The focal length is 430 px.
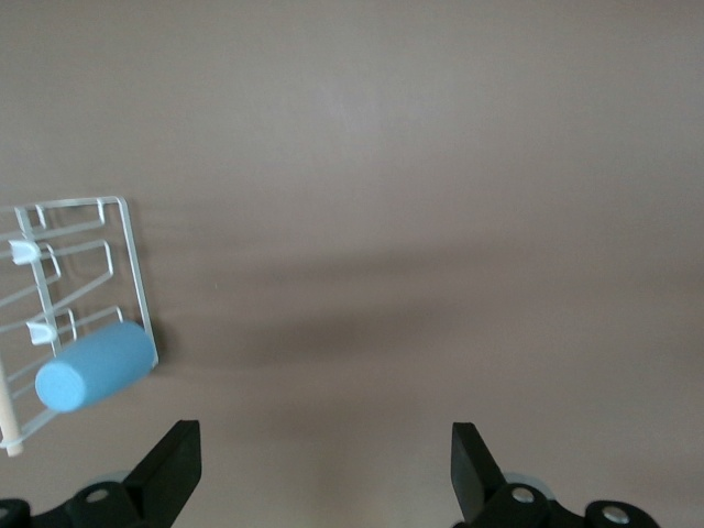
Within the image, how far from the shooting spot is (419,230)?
0.54 meters

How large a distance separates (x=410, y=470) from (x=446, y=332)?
217 millimetres

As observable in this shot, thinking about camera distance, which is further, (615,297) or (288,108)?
(615,297)

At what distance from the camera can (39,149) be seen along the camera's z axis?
1.692 feet

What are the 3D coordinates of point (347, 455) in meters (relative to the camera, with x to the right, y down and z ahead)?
(-0.012, 0.270, 0.612)

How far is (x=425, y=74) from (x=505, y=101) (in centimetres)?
10.1

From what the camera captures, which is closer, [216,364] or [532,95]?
[532,95]

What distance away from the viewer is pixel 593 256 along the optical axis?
21.44 inches

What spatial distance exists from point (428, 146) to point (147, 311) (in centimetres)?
42.0

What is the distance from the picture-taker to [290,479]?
24.48 inches

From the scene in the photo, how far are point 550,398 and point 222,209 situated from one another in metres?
0.51

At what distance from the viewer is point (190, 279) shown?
0.55 meters

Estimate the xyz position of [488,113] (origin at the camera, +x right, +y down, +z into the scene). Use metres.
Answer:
(0.159, -0.185, 0.505)

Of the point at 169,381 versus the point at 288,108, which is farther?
the point at 169,381

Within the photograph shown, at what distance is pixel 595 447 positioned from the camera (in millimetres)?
608

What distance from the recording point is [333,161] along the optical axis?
51.9 centimetres

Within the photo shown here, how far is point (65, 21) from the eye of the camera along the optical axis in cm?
48.4
